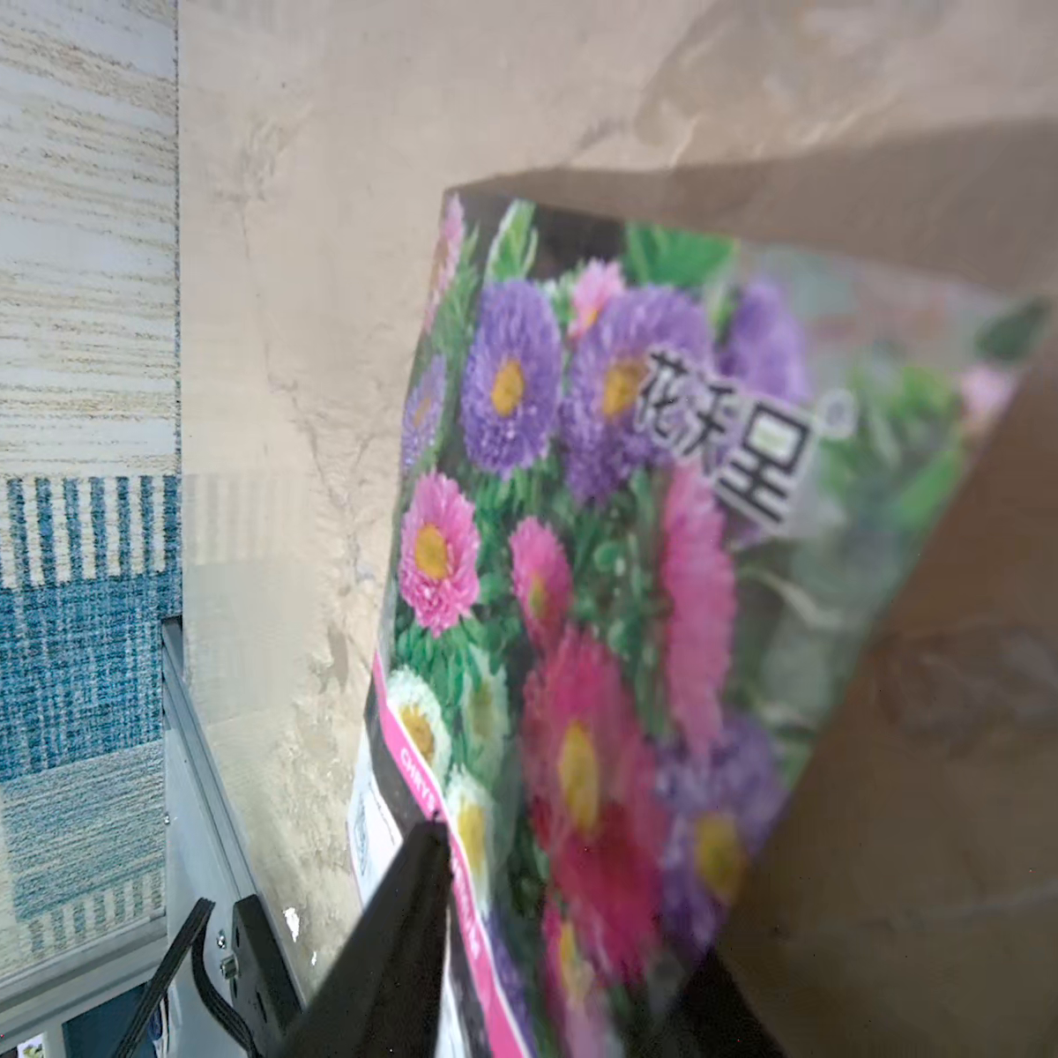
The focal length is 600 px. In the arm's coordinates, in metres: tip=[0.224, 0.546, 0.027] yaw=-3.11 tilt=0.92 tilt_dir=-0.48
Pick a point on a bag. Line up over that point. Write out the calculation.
Bag: at (604, 512)
Where the gripper would land: (528, 863)
Error right in the image: about 0.018 m
Error up in the image: about 0.053 m
Image right, in the arm's axes = (cos(yaw), sin(yaw)) = (cos(-3.11), sin(-3.11)) = (-1.000, -0.032)
Image up, in the arm's axes = (-sin(yaw), cos(yaw)) = (0.032, -1.000)
Move = error right * image right + error up * image up = 0.018 * (-1.000, -0.032) + 0.053 * (0.032, -1.000) = (-0.016, -0.054) m
Target = tip + move = (0.224, 0.546) + (-0.016, -0.054) = (0.208, 0.492) m
Distance to move = sqrt((-0.016)^2 + (-0.054)^2) = 0.056 m
Lined up before the move (within 0.02 m)? 0.056 >= 0.02, so no
